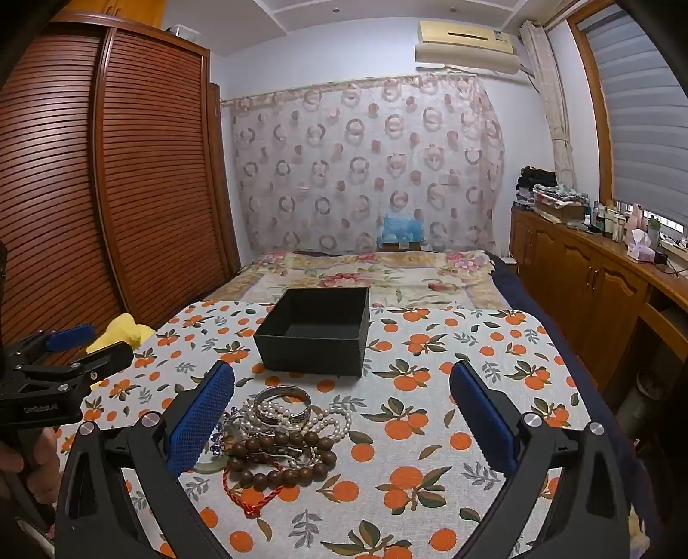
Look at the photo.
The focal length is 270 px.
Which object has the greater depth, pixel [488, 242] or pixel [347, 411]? pixel [488, 242]
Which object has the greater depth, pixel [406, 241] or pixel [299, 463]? pixel [406, 241]
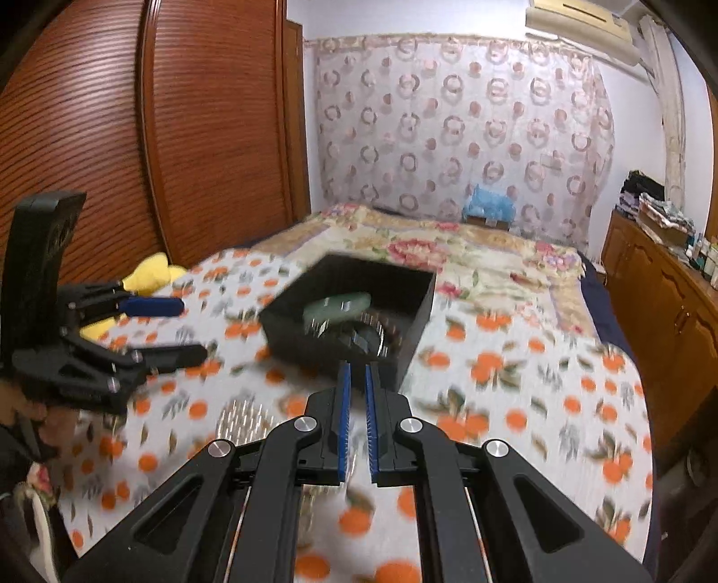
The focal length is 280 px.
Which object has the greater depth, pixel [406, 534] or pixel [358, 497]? pixel [358, 497]
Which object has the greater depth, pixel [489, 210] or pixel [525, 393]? pixel [489, 210]
